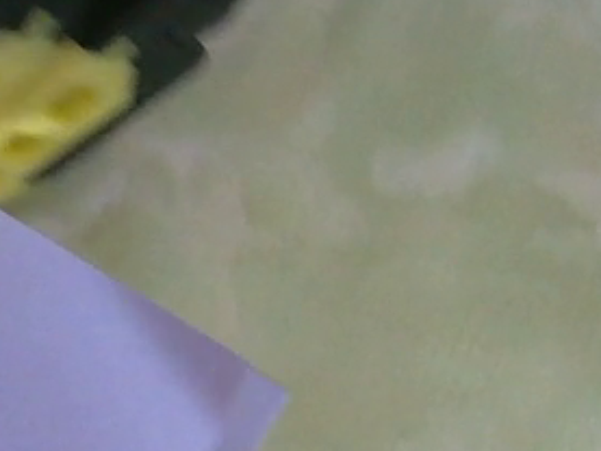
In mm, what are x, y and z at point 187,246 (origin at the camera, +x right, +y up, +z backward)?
(-22, -4, -163)

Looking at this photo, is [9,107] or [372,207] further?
[372,207]

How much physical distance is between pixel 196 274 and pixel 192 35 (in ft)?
0.173

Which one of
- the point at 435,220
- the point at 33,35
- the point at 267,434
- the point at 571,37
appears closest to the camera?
the point at 33,35

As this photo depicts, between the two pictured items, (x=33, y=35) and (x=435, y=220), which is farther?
(x=435, y=220)

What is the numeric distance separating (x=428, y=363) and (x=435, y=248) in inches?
0.89

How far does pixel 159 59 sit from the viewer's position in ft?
0.405

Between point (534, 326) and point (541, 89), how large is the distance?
0.167 feet

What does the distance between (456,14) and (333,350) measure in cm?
8.0

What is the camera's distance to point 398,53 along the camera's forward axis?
0.186 m

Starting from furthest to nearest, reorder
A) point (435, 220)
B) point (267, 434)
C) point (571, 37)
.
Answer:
point (571, 37), point (435, 220), point (267, 434)

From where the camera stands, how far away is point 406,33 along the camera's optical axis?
7.42 inches

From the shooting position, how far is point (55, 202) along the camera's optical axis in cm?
16.5

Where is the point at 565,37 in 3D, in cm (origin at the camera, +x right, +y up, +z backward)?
(5.3, 3.8, -19.0)

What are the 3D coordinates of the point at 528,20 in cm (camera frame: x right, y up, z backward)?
(4.6, 4.2, -19.1)

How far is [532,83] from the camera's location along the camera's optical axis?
18.4 cm

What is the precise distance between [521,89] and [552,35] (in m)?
0.015

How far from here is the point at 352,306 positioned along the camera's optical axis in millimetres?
160

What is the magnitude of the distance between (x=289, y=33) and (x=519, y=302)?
7.3cm

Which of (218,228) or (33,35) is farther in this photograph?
(218,228)

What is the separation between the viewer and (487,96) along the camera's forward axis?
0.599 feet

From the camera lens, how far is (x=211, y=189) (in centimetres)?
16.9

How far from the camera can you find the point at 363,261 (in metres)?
0.164
